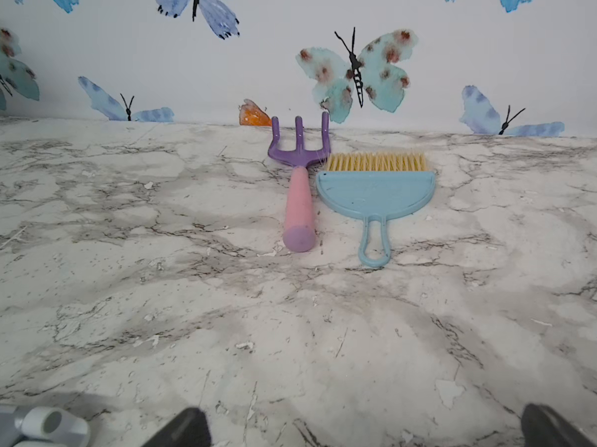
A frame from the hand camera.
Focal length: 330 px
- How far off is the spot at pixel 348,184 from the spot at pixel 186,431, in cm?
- Looks like 26.8 cm.
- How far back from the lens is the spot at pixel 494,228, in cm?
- Approximately 26.7 cm.
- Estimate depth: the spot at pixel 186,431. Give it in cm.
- 9.3 cm from the camera.
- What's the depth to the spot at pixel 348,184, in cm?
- Roughly 33.2 cm.
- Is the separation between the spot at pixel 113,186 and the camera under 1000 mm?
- yes
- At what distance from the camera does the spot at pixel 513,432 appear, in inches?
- Roughly 6.1 in.
